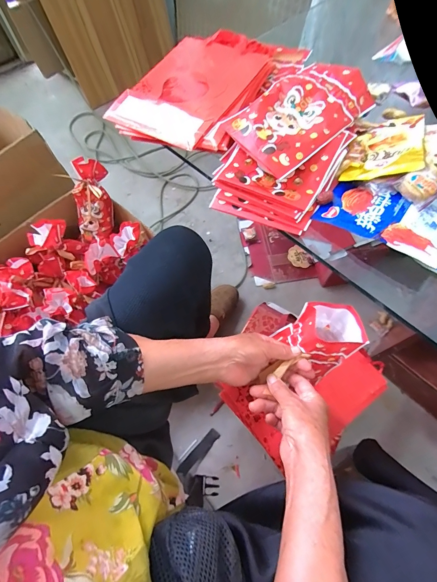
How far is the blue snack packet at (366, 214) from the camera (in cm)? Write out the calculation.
Endpoints: (312, 219), (409, 203)
Physical size ~ 14.0 cm
Apparent size = sqrt((409 - 312)**2 + (219 - 203)**2) = 98 px
Focal length ~ 290 px
Distance from the camera = focal length * physical size / apparent size = 290 * 14.0 / 98 = 41.4 cm
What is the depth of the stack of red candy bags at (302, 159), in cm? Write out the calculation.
Endpoints: (326, 63), (246, 218)
Physical size ~ 27.5 cm
Apparent size = sqrt((326 - 246)**2 + (218 - 63)**2) = 174 px
Distance from the camera = focal length * physical size / apparent size = 290 * 27.5 / 174 = 45.8 cm
